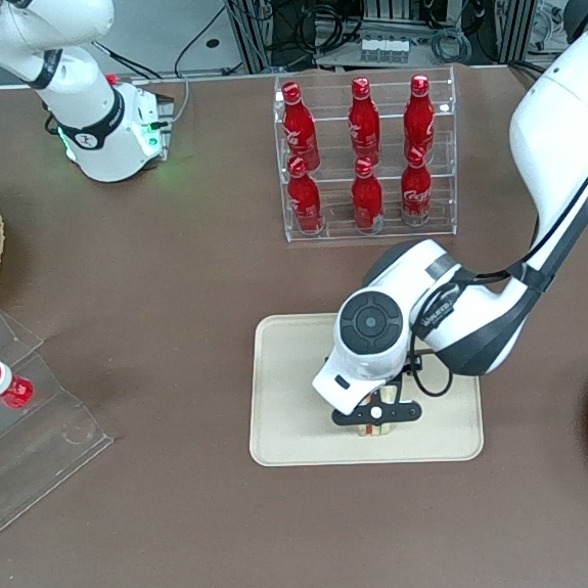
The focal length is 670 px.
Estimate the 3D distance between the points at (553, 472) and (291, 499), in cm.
41.3
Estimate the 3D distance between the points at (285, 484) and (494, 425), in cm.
34.7
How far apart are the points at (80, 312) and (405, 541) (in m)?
0.701
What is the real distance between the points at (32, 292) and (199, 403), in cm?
39.6
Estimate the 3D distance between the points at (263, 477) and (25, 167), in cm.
80.2
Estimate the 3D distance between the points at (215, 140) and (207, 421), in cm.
57.9
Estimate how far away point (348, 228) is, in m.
1.239
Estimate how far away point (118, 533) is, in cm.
105.0
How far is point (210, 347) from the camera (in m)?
1.168
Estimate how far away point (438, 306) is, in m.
0.750
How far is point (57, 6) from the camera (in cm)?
95.0
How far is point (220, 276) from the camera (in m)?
1.223
